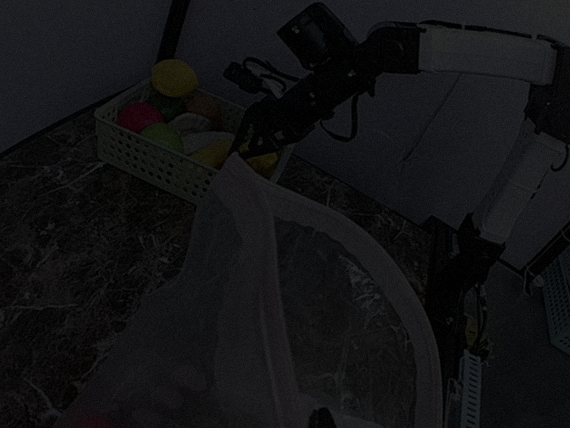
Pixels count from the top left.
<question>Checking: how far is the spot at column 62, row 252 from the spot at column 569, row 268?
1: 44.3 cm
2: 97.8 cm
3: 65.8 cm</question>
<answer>2</answer>
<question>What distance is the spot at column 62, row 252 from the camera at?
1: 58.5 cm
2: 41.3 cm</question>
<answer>2</answer>
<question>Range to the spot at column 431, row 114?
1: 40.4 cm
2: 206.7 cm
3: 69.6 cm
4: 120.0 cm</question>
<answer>3</answer>
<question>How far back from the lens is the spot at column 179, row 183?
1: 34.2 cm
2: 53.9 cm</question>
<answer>2</answer>
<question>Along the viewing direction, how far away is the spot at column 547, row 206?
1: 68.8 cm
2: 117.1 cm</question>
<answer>1</answer>
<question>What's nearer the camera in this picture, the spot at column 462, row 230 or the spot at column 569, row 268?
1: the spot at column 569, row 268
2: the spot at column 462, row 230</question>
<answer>2</answer>
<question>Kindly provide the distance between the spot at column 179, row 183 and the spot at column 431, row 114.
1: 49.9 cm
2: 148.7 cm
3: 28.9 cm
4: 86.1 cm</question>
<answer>1</answer>
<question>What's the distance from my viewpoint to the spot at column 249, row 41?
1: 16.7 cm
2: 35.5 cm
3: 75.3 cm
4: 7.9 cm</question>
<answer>3</answer>
